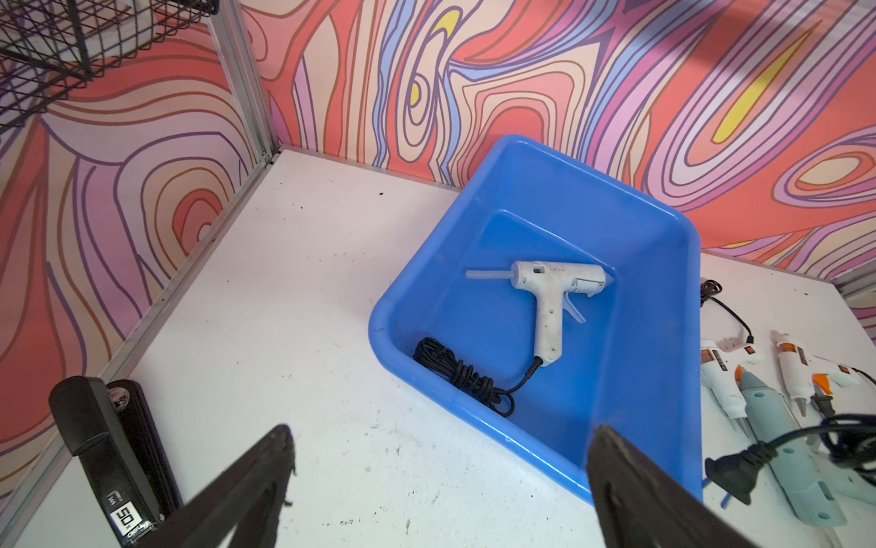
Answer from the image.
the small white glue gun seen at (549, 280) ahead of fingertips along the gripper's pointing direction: 33.3 centimetres
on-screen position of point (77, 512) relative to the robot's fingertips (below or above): below
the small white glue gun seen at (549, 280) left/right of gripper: right
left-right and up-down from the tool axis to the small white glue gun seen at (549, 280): right 16.1 centimetres and down 13.0 centimetres
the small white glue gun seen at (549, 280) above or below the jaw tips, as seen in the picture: above
